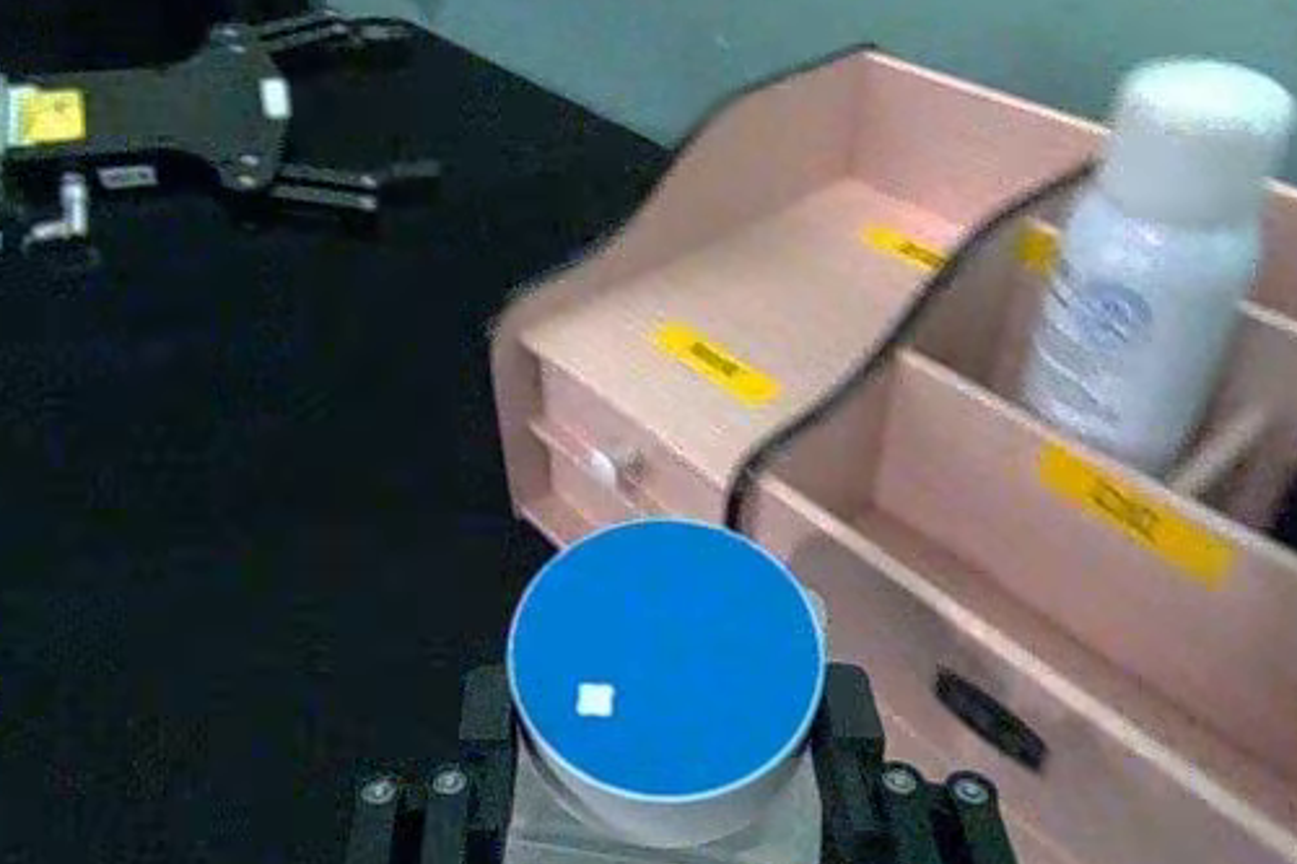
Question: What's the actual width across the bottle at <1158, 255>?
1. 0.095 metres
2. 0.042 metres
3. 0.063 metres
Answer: 2

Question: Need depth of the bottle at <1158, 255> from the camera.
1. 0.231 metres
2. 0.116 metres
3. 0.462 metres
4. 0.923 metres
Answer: 1

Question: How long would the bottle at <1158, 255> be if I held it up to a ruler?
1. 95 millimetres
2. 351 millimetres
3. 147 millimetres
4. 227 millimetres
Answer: 1

